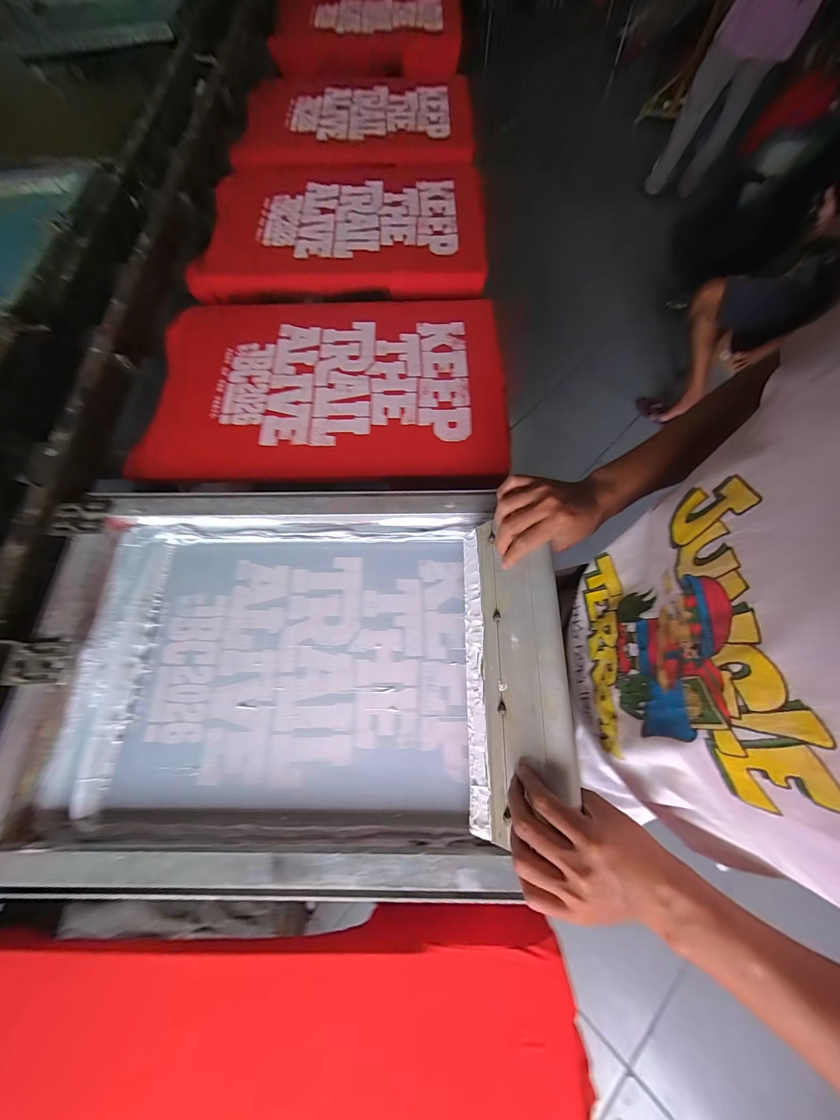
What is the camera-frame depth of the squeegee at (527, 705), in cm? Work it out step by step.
Opposite edges: (490, 522), (499, 847)
Actual size parallel to the image plane ~ 35.9 cm
Apparent size = sqrt((499 - 490)**2 + (847 - 522)**2) = 325 px
Focal length ~ 360 px
Depth = focal length * actual size / apparent size = 360 * 35.9 / 325 = 39.8 cm
